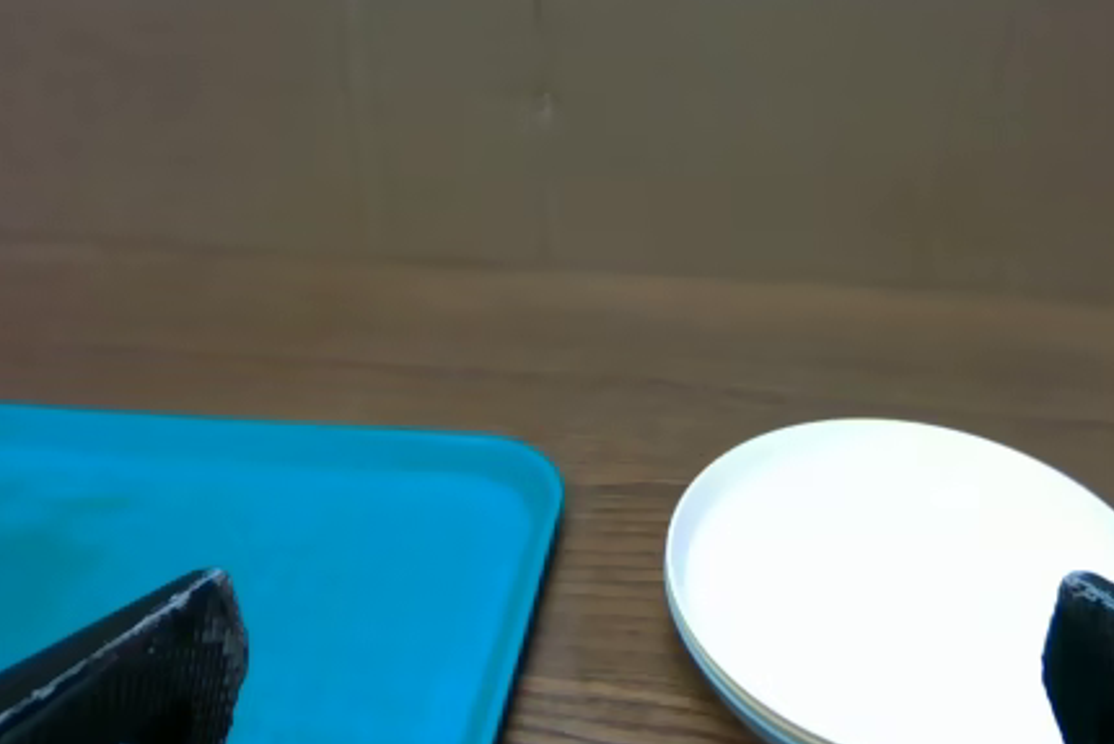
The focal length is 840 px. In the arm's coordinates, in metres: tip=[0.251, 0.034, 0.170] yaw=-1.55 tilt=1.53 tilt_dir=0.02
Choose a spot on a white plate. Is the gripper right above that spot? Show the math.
White plate: at (882, 540)
Spot straight below the gripper: below the picture
Error right in the picture ≈ 0.102 m
Error up in the picture ≈ 0.210 m
Picture right, in the arm's axes = (cos(yaw), sin(yaw)) = (cos(-1.55), sin(-1.55)) = (0.021, -1.000)
Picture up, in the arm's axes = (-sin(yaw), cos(yaw)) = (1.000, 0.021)
Move = error right × picture right + error up × picture up = 0.102 × (0.021, -1.000) + 0.210 × (1.000, 0.021) = (0.212, -0.098) m
Goal = tip + move = (0.251, 0.034) + (0.212, -0.098) = (0.463, -0.064) m
Length of the move = √(0.212² + (-0.098)²) = 0.234 m
Lined up (within 0.02 m)? 0.234 ≥ 0.02, so no
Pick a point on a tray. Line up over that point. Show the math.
Tray: at (11, 514)
Spot straight below the gripper: below the picture
Error right in the picture ≈ -0.289 m
Error up in the picture ≈ 0.227 m
Picture right, in the arm's axes = (cos(yaw), sin(yaw)) = (cos(-1.55), sin(-1.55)) = (0.021, -1.000)
Picture up, in the arm's axes = (-sin(yaw), cos(yaw)) = (1.000, 0.021)
Move = error right × picture right + error up × picture up = -0.289 × (0.021, -1.000) + 0.227 × (1.000, 0.021) = (0.221, 0.294) m
Goal = tip + move = (0.251, 0.034) + (0.221, 0.294) = (0.472, 0.328) m
Length of the move = √(0.221² + 0.294²) = 0.368 m
Lined up before moving (within 0.02 m)? 0.368 ≥ 0.02, so no
